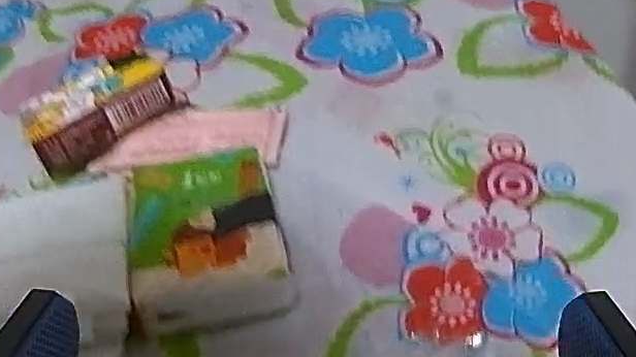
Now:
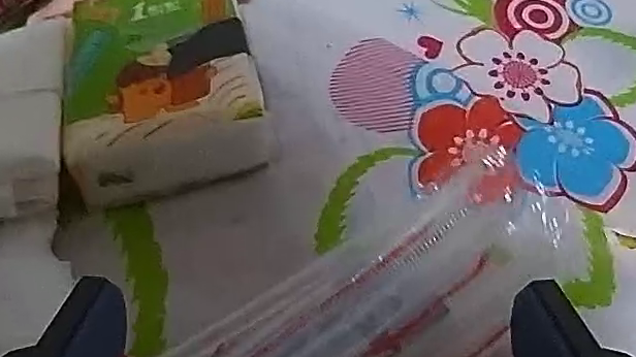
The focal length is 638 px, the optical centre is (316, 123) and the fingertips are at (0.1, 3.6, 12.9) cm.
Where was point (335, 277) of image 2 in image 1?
out of view
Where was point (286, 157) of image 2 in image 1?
[304, 303]
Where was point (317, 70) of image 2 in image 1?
[330, 232]
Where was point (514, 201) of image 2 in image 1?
[478, 344]
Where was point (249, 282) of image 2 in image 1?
out of view
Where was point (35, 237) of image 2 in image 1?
out of view
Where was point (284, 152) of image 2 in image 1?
[302, 298]
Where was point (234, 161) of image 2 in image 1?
[264, 305]
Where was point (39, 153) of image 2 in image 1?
[111, 293]
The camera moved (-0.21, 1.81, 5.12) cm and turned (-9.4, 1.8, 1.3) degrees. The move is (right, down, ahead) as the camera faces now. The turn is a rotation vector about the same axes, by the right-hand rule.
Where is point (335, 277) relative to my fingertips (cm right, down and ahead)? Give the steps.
In image 1: out of view, so can't triangulate
Depth by eye ≈ 14.9 cm
Right of the camera = (x - centre x) · depth / focal length = (335 - 316) · 14.9 / 638 = 0.4 cm
Down from the camera = (y - centre y) · depth / focal length = (277 - 123) · 14.9 / 638 = 3.6 cm
From the fingertips = (right, down, depth) - fingertips = (0.4, 3.6, 14.9) - (0.1, 3.6, 12.9) = (0.3, 0.0, 2.0) cm
Between the fingers? no
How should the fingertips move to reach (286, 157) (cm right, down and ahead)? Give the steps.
In image 1: (304, 303)
Lens distortion: too large to triangulate
Depth by eye ≈ 17.6 cm
Right of the camera = (x - centre x) · depth / focal length = (286 - 316) · 17.6 / 638 = -0.8 cm
Down from the camera = (y - centre y) · depth / focal length = (157 - 123) · 17.6 / 638 = 0.9 cm
From the fingertips = (right, down, depth) - fingertips = (-0.8, 0.9, 17.6) - (0.1, 3.6, 12.9) = (-0.9, -2.7, 4.7) cm
Between the fingers? no
